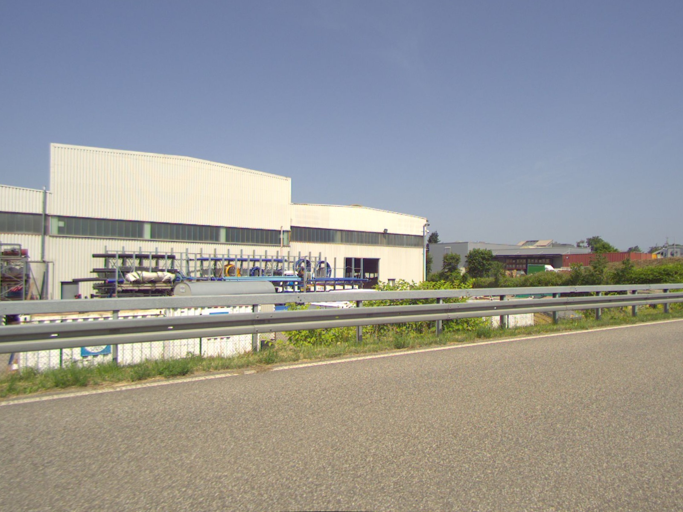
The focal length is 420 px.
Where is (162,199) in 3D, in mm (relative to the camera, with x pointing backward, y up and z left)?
(-35280, 4641, 15183)

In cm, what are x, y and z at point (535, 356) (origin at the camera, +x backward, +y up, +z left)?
(-661, -150, -302)

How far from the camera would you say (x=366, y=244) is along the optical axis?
158 feet

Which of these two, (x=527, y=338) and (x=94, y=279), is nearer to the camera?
(x=527, y=338)

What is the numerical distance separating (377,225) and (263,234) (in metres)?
14.6

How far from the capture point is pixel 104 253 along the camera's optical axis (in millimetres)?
31390

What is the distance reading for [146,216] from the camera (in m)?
34.6

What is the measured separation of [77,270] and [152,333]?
31.5 meters

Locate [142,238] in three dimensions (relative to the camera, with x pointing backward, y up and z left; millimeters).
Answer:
(-34287, 1362, 16441)

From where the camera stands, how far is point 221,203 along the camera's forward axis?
38320 millimetres

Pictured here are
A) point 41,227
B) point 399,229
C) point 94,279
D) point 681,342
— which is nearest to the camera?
point 681,342

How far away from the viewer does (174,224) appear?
35.8 m

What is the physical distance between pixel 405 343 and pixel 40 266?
32559mm

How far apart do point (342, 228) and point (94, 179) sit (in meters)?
24.2

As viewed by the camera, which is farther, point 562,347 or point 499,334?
point 499,334

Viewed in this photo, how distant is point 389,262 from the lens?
5051cm

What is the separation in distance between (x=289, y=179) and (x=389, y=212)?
13.7 metres

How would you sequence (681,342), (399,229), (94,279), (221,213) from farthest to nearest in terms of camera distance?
(399,229) > (221,213) > (94,279) > (681,342)

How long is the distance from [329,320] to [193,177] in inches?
1317

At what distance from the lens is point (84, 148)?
31957 millimetres

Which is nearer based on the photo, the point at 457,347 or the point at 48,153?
the point at 457,347

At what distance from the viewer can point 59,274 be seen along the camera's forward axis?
30.9 metres

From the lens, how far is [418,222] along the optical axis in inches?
2104
